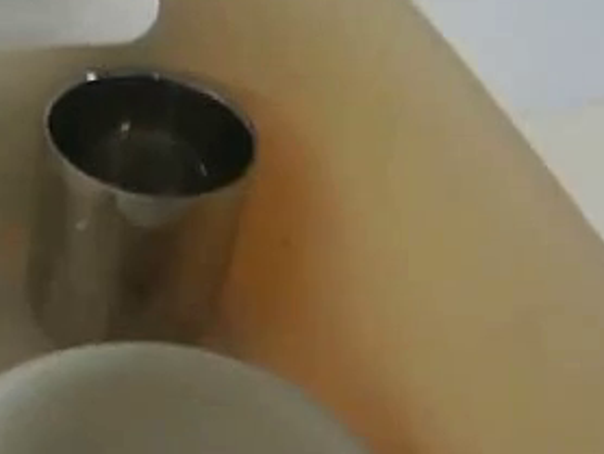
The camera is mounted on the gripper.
The steel cup @ (137, 231) — depth? Roughly is fine.
31 centimeters
Looking at this photo, would you say the spot at pixel (598, 220) is nearer to the camera than the spot at pixel (353, 268)?
no
How far would I have to move to get from the steel cup @ (137, 231) to the spot at pixel (261, 337) in a straight line? Roughly is fine.
8 centimeters
What's the distance from my viewpoint to the spot at pixel (574, 35)? Roughly is fine.
49 centimeters
What distance separates the spot at pixel (261, 337) from the camera? Roughly is fine.
37 centimeters
For this image, determine the depth of the spot at pixel (261, 429). Roughly is fine.
28 centimeters
